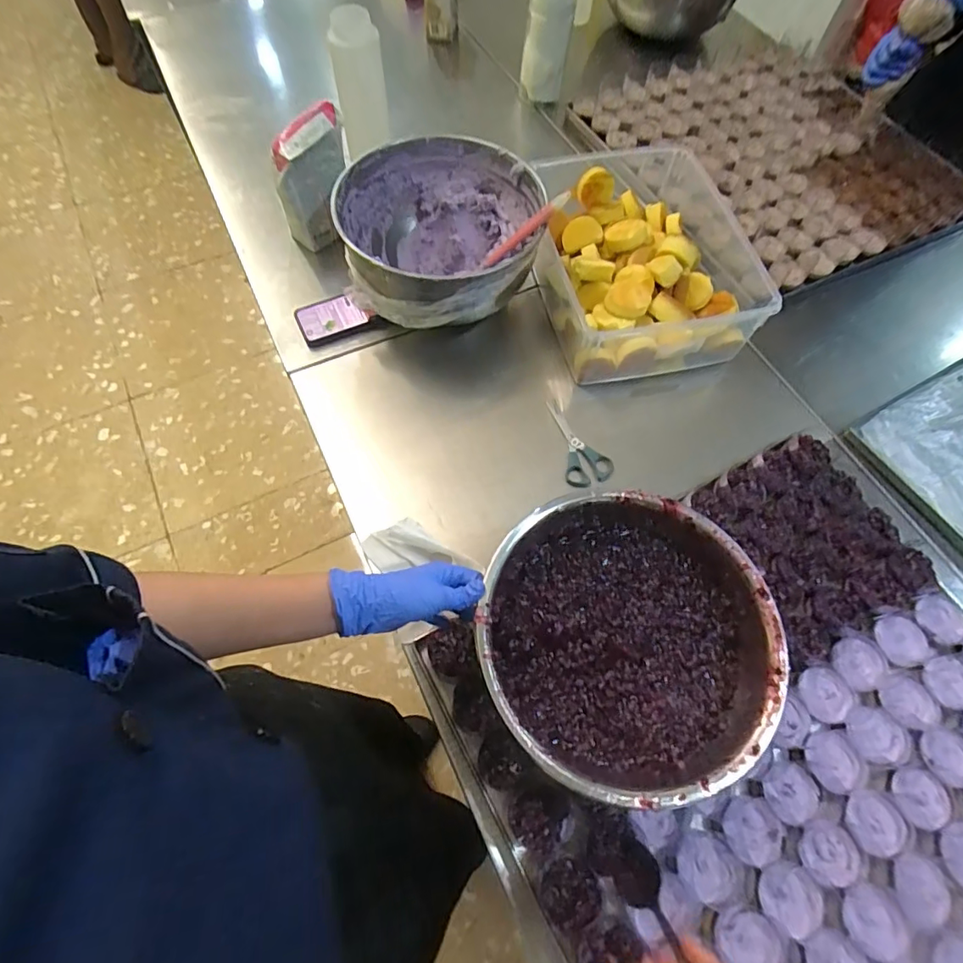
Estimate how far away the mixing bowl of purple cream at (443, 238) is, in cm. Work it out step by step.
Edge pixels: (334, 228), (545, 228)
Actual span across the view ≈ 31.8 cm
Span in the image = 545 − 334 = 211 px
Focal length ≈ 520 px
Depth = focal length × actual span ÷ span in the image = 520 × 31.8 ÷ 211 = 78.4 cm
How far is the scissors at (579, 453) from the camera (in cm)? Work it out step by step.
Edge pixels: (553, 402), (574, 488)
Actual span across the view ≈ 12.6 cm
Span in the image = √((574 − 553)² + (488 − 402)²) = 89 px
Depth = focal length × actual span ÷ span in the image = 520 × 12.6 ÷ 89 = 73.6 cm
